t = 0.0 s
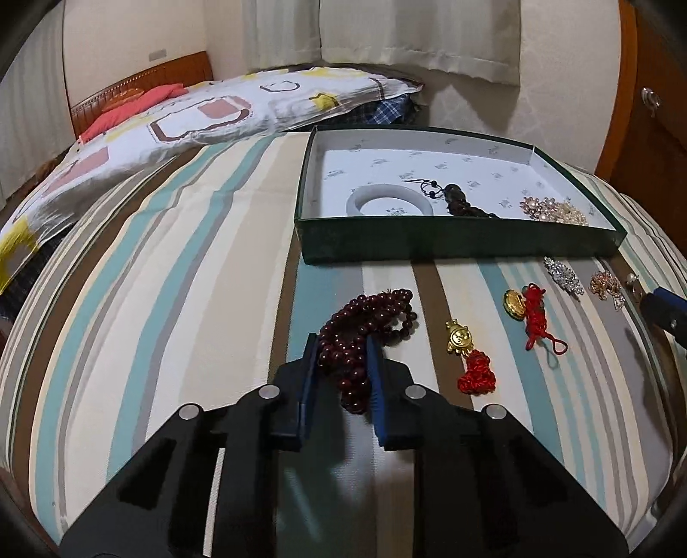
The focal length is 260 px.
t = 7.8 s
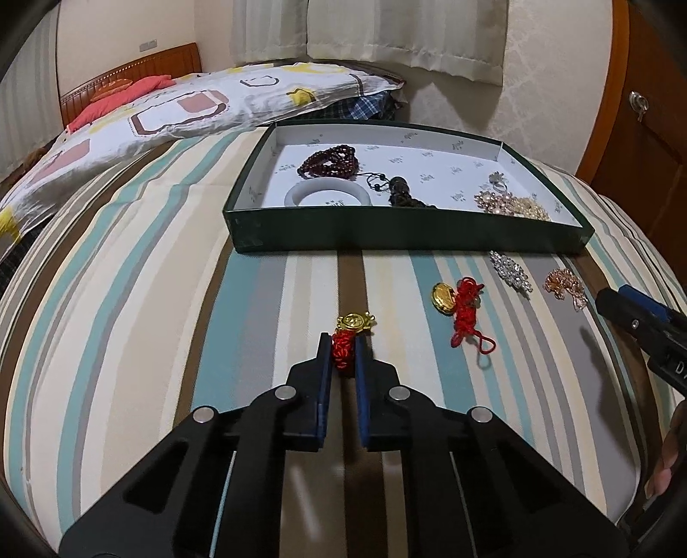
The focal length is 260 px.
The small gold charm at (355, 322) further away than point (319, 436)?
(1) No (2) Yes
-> (2)
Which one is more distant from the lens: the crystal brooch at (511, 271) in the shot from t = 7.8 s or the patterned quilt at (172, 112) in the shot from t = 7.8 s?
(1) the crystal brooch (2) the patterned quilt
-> (2)
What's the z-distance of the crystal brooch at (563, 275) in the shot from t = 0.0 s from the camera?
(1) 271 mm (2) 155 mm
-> (2)
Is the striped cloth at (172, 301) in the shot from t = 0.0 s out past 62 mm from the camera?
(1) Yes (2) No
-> (1)
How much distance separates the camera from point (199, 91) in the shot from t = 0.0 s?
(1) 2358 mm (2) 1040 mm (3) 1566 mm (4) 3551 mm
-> (2)
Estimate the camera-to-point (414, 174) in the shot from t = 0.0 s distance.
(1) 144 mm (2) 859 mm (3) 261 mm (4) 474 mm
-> (3)
